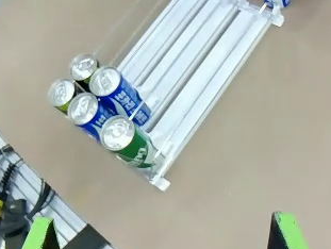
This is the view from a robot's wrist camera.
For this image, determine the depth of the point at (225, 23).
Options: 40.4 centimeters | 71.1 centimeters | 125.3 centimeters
71.1 centimeters
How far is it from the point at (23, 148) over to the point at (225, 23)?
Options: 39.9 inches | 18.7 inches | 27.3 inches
18.7 inches
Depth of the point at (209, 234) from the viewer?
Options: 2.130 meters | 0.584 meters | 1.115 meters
0.584 meters
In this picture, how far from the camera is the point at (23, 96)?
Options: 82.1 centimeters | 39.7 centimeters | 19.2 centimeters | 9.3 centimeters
82.1 centimeters
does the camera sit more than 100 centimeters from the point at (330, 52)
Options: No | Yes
No
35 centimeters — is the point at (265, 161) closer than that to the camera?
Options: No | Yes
No
